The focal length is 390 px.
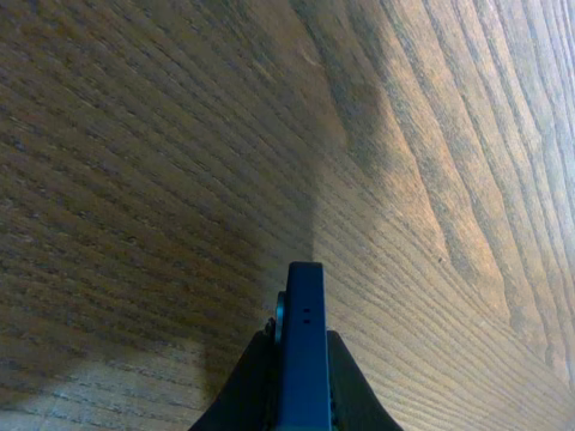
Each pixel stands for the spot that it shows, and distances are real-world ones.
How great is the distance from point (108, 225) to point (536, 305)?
233mm

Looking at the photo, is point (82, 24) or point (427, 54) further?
point (427, 54)

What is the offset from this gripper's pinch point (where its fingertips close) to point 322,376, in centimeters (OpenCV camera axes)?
(0.4, -0.5, -2.5)

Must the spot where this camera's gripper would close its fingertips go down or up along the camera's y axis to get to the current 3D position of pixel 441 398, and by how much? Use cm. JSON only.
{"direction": "down", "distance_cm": 5.3}

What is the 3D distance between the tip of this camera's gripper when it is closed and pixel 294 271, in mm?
20

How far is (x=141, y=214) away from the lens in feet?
0.263

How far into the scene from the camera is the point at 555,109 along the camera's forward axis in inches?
6.48

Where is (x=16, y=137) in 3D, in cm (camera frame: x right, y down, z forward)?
(-4.5, -1.3, 6.5)

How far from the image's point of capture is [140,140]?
0.076 meters

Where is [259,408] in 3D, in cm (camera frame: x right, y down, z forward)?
(-0.4, 3.1, 6.1)

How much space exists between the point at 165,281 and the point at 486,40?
0.406ft

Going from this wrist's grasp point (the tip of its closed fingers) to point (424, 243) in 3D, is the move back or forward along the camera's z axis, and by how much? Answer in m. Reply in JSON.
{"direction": "forward", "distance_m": 0.043}

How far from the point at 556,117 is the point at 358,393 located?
0.166 m

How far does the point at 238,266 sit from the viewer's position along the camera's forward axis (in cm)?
9.7

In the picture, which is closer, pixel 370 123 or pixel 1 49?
pixel 1 49

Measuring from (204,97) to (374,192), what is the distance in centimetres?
5.9

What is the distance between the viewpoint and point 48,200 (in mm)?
70

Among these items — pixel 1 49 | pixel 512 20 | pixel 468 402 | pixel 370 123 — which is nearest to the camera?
pixel 1 49

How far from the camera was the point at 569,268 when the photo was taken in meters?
0.231

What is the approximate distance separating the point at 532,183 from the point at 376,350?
0.106m

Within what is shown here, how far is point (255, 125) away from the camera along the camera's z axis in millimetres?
88

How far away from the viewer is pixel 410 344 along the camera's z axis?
0.152 metres

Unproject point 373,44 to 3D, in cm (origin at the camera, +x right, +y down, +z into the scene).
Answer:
(2.2, -4.4, 10.0)

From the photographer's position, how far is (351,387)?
6.6 centimetres

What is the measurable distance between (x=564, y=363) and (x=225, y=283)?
1.013 feet

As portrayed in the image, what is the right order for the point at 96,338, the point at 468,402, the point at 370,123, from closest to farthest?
the point at 96,338
the point at 370,123
the point at 468,402
